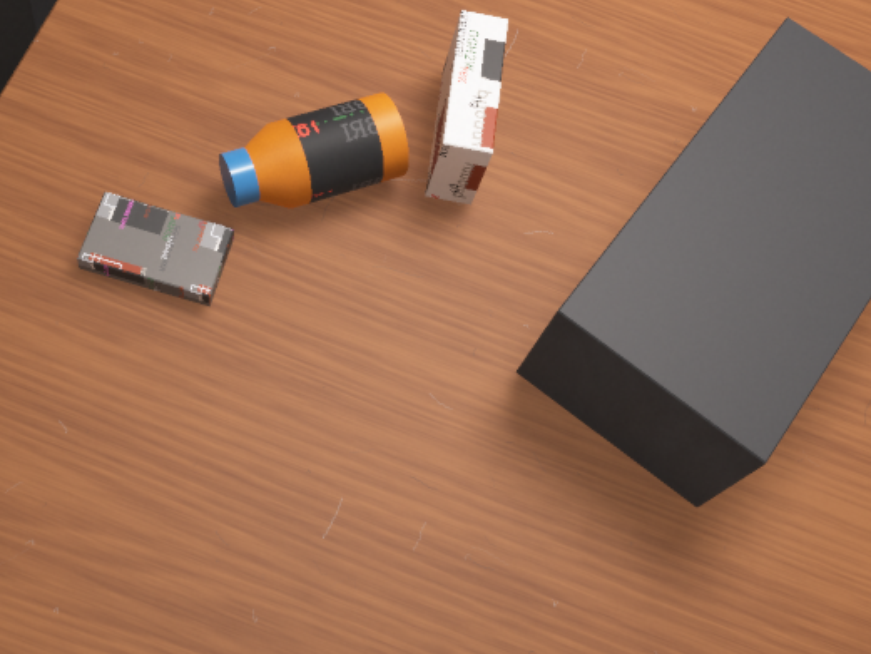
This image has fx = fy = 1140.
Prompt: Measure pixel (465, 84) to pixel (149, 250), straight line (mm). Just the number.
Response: 192

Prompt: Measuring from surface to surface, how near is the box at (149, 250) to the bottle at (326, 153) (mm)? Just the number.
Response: 12

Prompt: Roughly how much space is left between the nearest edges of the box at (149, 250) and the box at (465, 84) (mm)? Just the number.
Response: 113

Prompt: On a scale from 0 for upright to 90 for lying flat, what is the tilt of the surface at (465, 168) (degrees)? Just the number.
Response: 0

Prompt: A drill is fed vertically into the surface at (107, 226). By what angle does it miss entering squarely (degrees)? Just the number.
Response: 0

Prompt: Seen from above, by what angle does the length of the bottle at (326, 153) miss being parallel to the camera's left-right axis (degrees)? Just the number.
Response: 23

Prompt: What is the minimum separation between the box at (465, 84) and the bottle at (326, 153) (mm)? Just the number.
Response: 14

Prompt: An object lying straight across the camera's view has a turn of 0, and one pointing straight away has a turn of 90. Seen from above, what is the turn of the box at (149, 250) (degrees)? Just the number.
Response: 13

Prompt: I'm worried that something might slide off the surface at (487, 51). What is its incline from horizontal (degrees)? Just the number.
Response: 0

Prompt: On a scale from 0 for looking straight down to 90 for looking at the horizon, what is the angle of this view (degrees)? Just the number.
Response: 26

